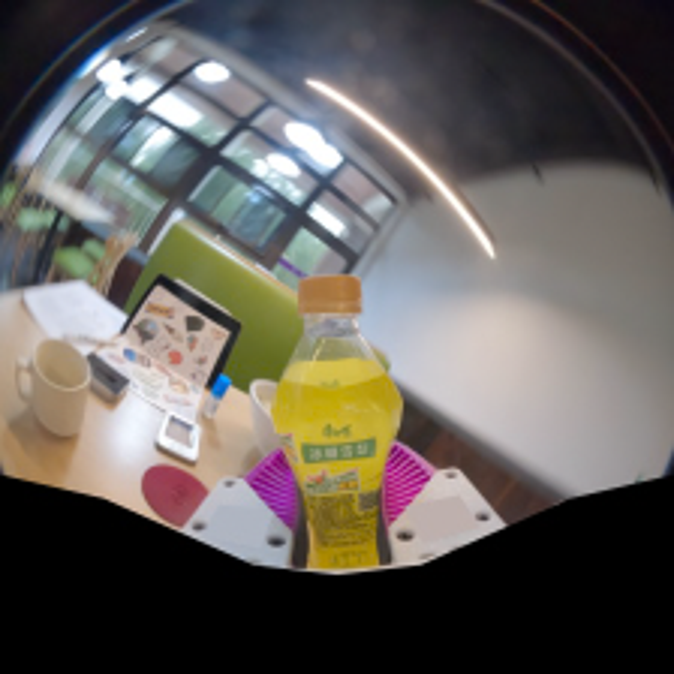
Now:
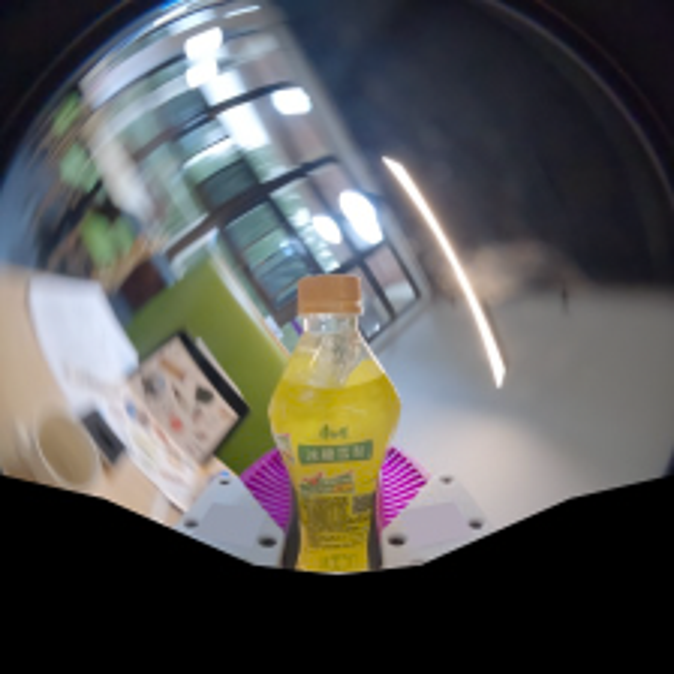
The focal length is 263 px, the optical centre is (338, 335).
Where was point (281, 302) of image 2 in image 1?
[263, 247]
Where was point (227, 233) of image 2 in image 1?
[190, 205]
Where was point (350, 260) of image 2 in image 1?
[316, 187]
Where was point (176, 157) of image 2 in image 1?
[121, 162]
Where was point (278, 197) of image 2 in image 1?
[230, 156]
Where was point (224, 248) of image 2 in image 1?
[192, 219]
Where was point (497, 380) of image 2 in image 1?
[489, 257]
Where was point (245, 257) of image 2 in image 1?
[214, 218]
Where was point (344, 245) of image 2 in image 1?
[305, 174]
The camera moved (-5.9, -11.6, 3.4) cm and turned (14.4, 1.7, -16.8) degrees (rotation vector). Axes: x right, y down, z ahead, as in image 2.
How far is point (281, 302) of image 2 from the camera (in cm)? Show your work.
Same point in image 1: (263, 247)
Lens distortion: small
Corrected for the turn = (263, 247) rotated by (-14.4, -1.7, 16.8) degrees = (277, 297)
Shift in y = 297 - 302 = -5 px, too small to triangulate
Estimated depth ≈ 252.4 cm
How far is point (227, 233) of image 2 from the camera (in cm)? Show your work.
Same point in image 1: (190, 205)
Lens distortion: too large to triangulate
Estimated depth ≈ 224.6 cm
